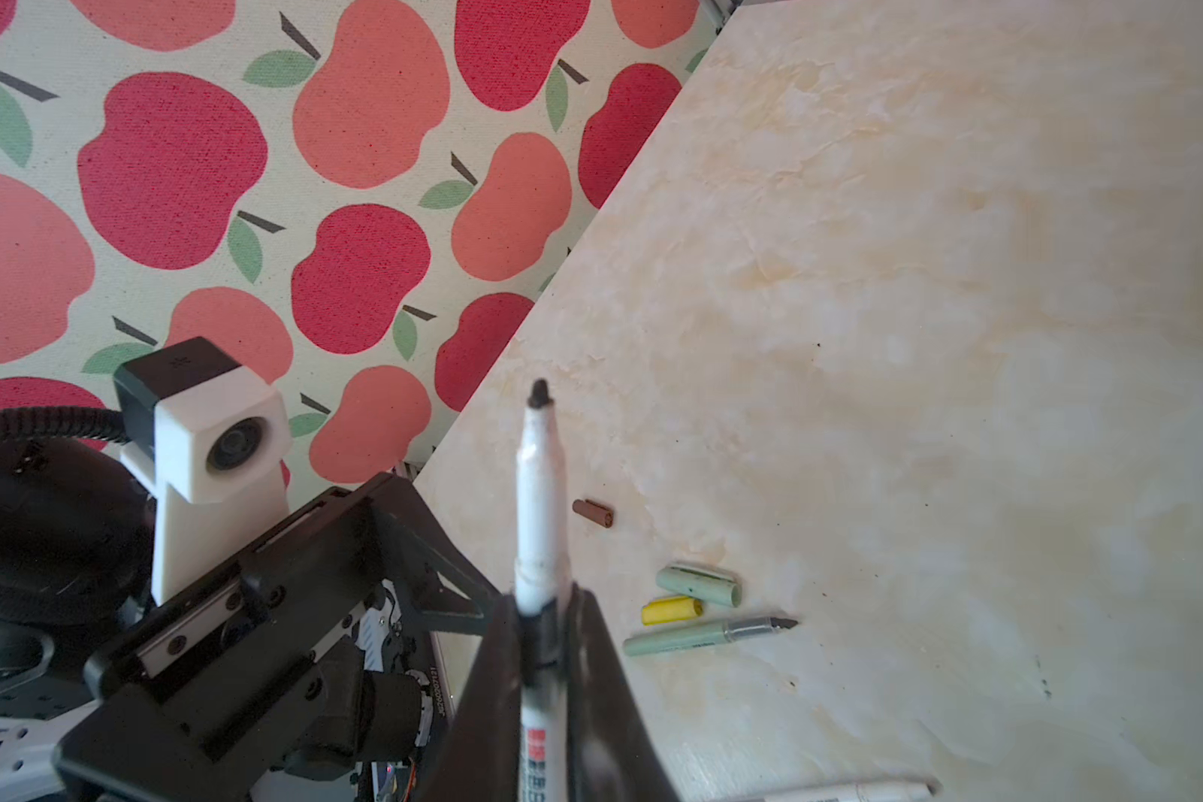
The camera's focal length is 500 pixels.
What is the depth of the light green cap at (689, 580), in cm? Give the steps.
Real size ~ 5.5 cm
Edges: (658, 572), (740, 594)
Apparent size = sqrt((740 - 658)**2 + (594 - 572)**2) = 85 px
Depth = focal length * real size / apparent size = 500 * 5.5 / 85 = 32.4 cm
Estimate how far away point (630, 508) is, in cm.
40.6
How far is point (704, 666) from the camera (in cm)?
31.5
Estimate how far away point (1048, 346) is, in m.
0.259
